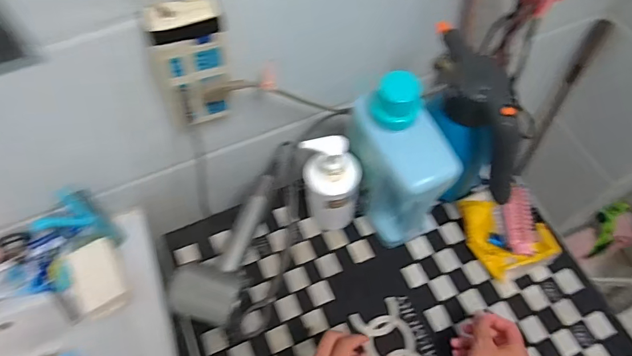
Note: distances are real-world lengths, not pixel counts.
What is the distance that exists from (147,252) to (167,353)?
0.600ft

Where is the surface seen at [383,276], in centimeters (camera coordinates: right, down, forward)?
(10.6, 15.5, 67.2)

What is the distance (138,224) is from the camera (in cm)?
77.1

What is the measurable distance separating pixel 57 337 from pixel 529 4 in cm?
102.5

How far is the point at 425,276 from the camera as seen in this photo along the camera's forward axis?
673mm

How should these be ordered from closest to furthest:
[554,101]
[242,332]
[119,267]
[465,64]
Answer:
[465,64] < [242,332] < [119,267] < [554,101]

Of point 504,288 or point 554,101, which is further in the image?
point 554,101

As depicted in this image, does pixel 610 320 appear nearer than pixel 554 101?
Yes

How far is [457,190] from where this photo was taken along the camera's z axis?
2.331ft

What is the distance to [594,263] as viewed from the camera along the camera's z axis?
158.5cm

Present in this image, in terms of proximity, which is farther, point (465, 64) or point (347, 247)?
point (347, 247)

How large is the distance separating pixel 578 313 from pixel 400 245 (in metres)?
0.28

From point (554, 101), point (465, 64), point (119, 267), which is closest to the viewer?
point (465, 64)

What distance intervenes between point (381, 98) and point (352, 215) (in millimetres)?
257

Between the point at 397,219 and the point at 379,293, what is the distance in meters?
0.12

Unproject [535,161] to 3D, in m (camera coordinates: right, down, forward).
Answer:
(0.693, -0.051, 1.348)

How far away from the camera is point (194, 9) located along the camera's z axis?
0.46m

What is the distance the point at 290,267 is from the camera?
2.231 ft

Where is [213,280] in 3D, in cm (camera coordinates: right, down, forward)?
(-14.5, 14.5, 60.3)

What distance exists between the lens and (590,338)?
628 millimetres

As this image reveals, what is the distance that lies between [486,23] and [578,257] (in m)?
1.14

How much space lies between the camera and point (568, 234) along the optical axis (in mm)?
1410

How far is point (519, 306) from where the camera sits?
662mm
